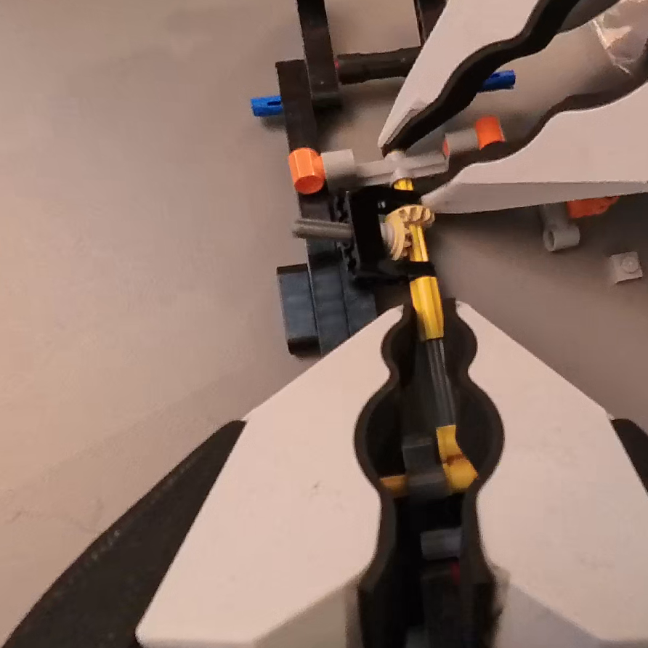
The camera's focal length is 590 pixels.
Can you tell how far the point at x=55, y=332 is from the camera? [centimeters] ~16.0 centimeters
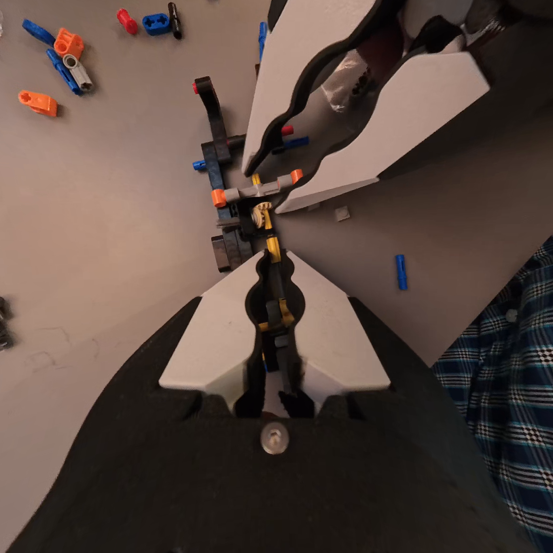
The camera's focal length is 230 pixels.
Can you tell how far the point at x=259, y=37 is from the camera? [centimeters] ~14.2 centimeters
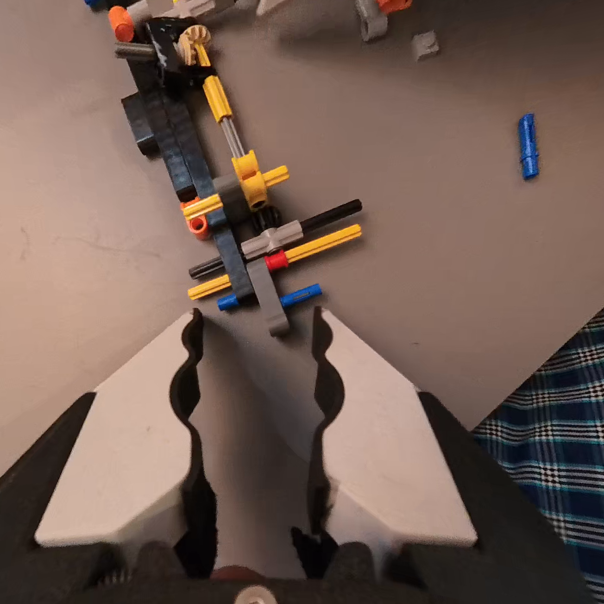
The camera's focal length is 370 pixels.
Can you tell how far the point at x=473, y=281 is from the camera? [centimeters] ~16.5 centimeters
